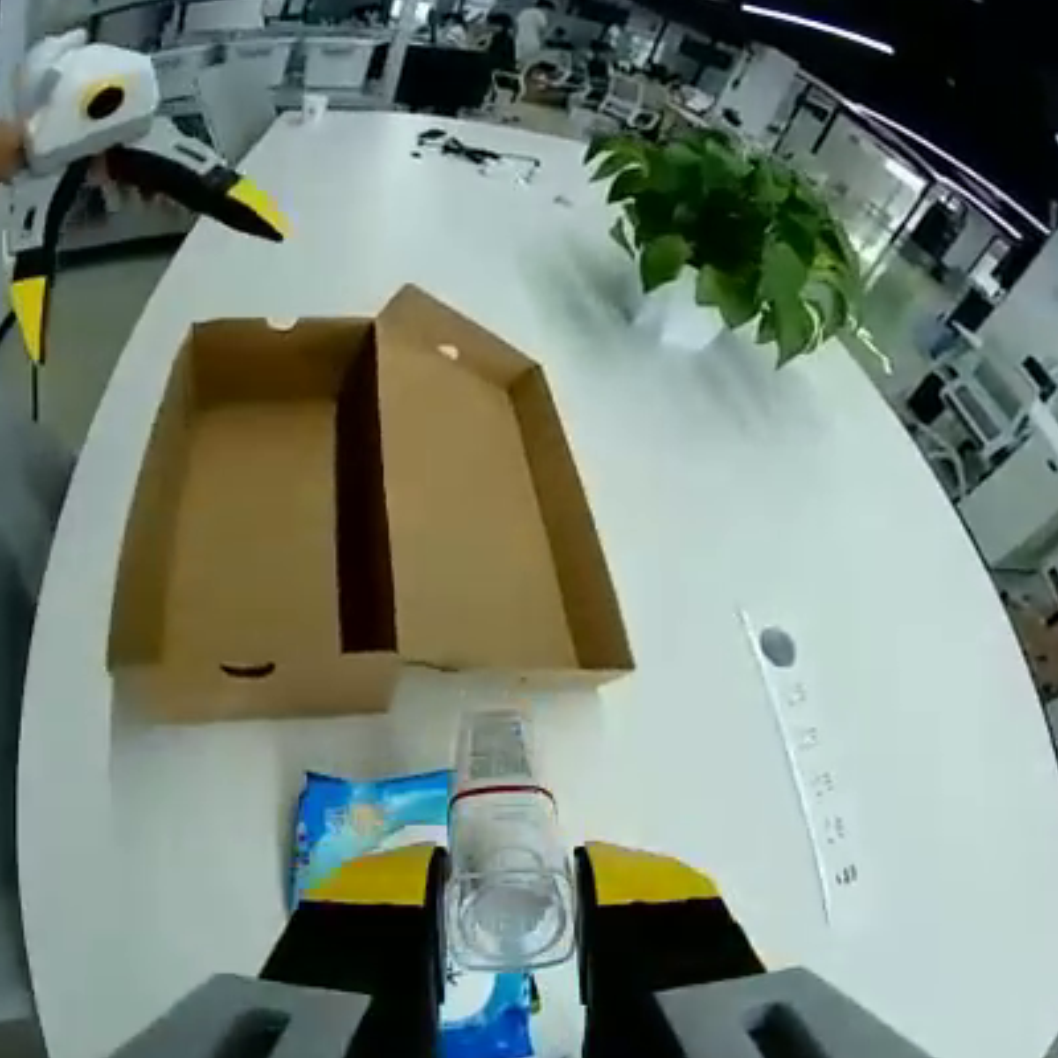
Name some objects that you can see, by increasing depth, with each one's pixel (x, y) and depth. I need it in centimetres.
blue plastic packet: [337, 821]; 26.4 cm
open brown cardboard box: [321, 509]; 39.8 cm
white power strip: [808, 728]; 42.0 cm
green potted plant: [720, 234]; 47.5 cm

